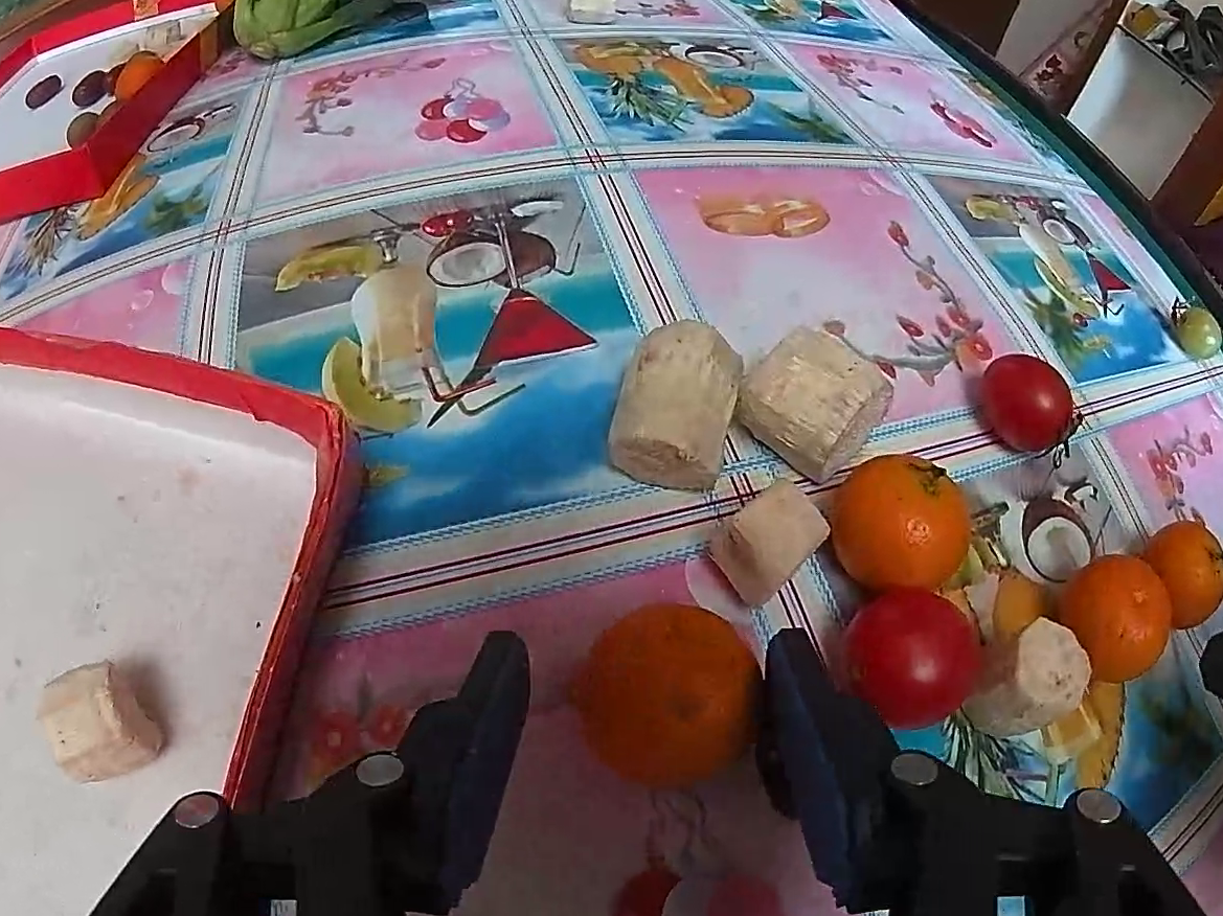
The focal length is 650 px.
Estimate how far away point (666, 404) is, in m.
0.145
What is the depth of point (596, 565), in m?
0.150
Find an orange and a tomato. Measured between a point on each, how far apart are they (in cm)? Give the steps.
Orange: at (667, 687), depth: about 10.9 cm
Tomato: at (912, 649), depth: about 12.2 cm
Offset in the image plane: about 5.1 cm
Depth offset = 12.2 - 10.9 = 1.3 cm
Total distance = sqrt(offset in the image plane^2 + depth offset^2) = sqrt(5.1^2 + 1.3^2) = 5.3 cm
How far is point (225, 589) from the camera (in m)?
0.129
